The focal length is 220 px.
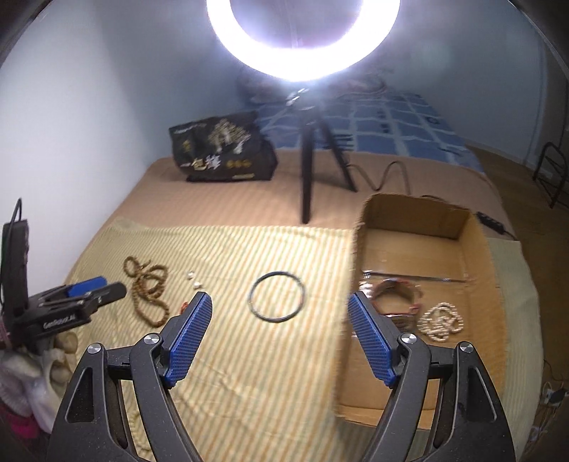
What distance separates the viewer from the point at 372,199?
10.37 inches

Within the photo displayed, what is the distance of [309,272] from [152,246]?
0.291 meters

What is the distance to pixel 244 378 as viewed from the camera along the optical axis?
196 mm

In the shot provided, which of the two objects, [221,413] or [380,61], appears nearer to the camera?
[221,413]

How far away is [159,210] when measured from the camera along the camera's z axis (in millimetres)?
440

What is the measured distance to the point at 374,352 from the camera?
0.075 m

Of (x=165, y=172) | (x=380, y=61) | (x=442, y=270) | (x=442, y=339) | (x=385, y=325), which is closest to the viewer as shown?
(x=385, y=325)

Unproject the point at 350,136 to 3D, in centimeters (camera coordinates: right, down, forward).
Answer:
(19.9, -28.3, 55.5)

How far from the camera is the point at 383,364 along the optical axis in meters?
0.066

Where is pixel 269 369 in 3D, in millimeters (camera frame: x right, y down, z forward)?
(-11, 140, 201)

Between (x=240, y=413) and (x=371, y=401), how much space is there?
13.2 centimetres

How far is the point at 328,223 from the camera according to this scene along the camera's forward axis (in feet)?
1.092

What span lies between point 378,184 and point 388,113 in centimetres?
55.7

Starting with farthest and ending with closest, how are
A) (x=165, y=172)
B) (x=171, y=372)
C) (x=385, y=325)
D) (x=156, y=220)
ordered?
(x=165, y=172) > (x=156, y=220) > (x=385, y=325) > (x=171, y=372)

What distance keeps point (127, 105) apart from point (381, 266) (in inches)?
29.75

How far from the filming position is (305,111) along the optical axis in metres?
0.269

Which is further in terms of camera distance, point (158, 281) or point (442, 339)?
point (158, 281)

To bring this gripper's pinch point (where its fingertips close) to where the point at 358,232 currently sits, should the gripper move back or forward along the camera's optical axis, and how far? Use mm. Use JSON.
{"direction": "forward", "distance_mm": 100}

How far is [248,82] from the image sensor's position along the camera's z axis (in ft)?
2.884

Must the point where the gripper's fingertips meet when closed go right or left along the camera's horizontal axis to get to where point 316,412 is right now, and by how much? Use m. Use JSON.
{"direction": "right", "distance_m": 0.034}

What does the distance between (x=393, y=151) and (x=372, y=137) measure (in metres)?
0.101

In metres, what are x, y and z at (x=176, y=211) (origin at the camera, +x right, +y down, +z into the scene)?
(-0.218, -0.051, 0.423)

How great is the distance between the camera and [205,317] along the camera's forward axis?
99mm

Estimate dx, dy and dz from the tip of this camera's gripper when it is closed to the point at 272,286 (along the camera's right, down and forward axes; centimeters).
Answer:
(-1.1, 2.7, 14.2)

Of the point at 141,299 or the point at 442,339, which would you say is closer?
the point at 442,339

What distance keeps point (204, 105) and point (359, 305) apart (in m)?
0.954

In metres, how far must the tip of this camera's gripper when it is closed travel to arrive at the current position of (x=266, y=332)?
0.125
